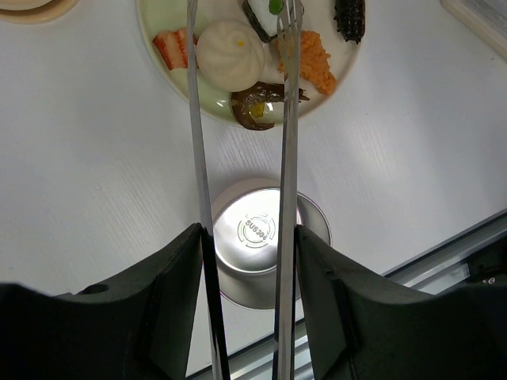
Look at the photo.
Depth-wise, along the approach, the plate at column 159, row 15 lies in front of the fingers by 207 mm.
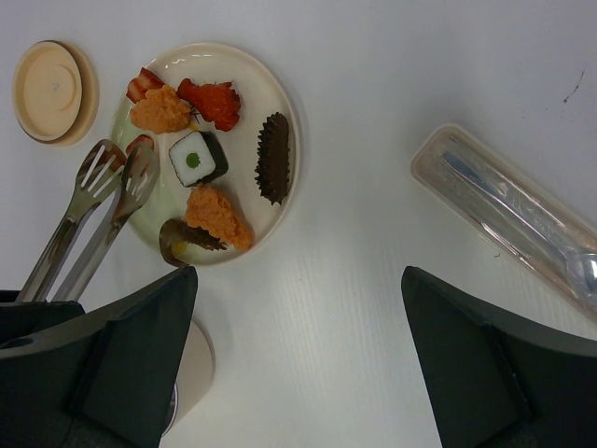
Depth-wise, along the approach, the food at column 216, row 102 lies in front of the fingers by 202 mm.
